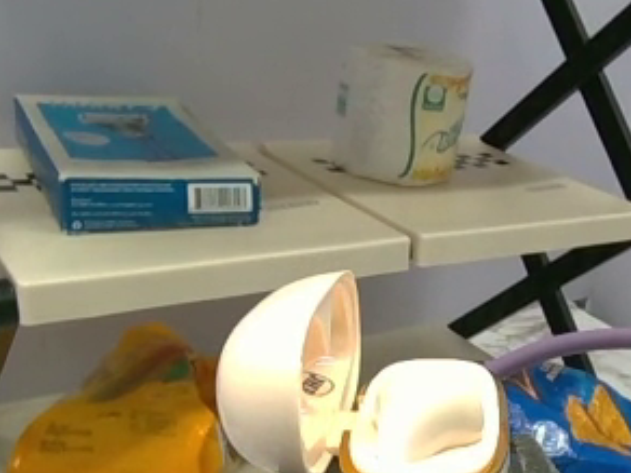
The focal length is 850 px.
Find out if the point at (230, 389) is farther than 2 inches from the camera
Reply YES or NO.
YES.

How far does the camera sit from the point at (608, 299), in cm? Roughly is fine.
Approx. 106 centimetres.

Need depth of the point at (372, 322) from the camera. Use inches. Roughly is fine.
Approx. 35 inches.

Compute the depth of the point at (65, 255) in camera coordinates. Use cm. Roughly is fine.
Approx. 47 centimetres.

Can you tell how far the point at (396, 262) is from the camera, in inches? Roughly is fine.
Approx. 21 inches.

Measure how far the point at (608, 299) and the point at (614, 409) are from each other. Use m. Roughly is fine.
Approx. 0.42 metres.

